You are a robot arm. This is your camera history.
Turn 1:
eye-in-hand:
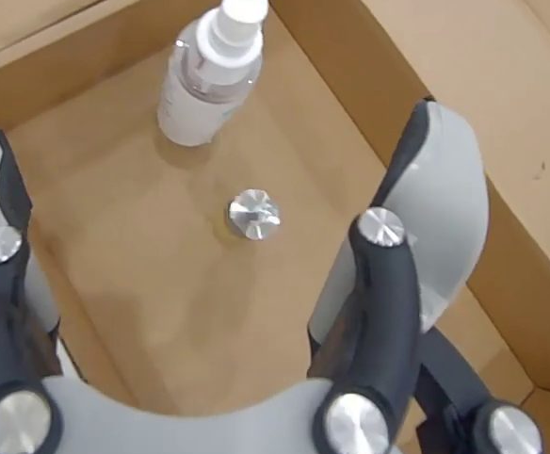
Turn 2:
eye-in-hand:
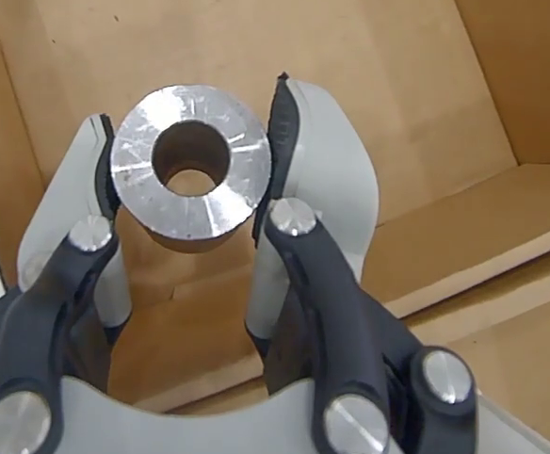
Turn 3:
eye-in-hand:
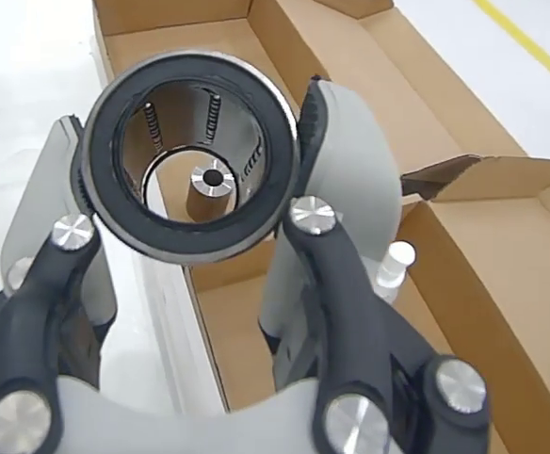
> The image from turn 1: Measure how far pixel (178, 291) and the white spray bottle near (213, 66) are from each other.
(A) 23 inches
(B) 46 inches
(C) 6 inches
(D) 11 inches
(C) 6 inches
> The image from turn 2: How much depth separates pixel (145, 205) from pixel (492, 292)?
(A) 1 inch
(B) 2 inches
(B) 2 inches
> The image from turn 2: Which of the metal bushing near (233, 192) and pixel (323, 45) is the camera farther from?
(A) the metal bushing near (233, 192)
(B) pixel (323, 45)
(B) pixel (323, 45)
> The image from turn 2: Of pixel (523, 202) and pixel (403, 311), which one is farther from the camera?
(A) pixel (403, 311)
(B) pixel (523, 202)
(B) pixel (523, 202)
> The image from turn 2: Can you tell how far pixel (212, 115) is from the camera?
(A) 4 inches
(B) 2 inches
(A) 4 inches
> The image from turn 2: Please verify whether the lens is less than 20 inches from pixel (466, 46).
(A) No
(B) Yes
(B) Yes
